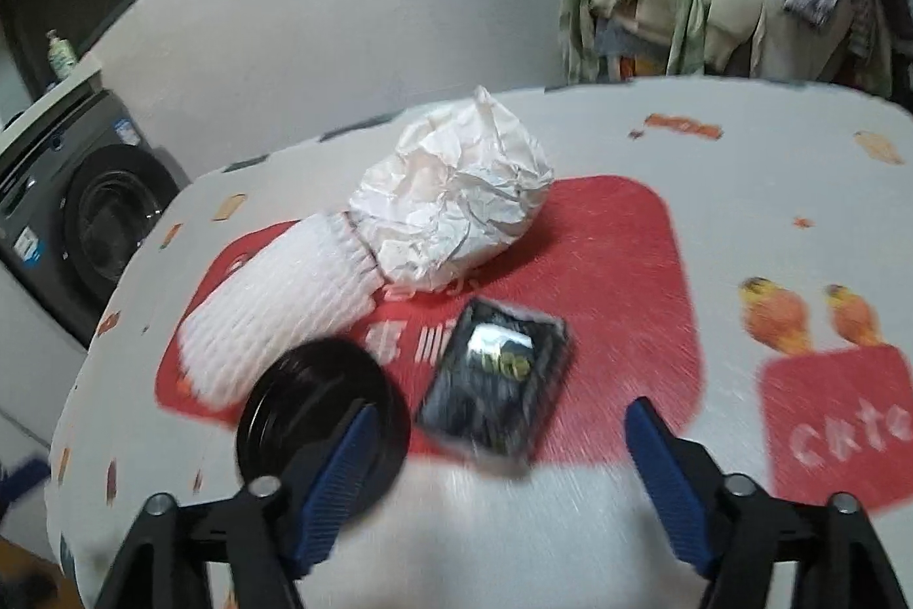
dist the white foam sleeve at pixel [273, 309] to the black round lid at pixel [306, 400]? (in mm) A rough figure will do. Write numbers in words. fifty-one millimetres
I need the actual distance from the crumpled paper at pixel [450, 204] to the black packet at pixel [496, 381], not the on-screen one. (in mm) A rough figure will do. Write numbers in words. one hundred five millimetres
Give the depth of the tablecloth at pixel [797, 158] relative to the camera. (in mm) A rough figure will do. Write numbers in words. two hundred twenty millimetres
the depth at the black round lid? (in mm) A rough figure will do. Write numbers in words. one hundred eighty-five millimetres
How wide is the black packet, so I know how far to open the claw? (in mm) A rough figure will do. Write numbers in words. fifty-one millimetres
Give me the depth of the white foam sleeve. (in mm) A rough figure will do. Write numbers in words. one hundred eighty-nine millimetres
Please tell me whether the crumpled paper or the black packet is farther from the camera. the crumpled paper
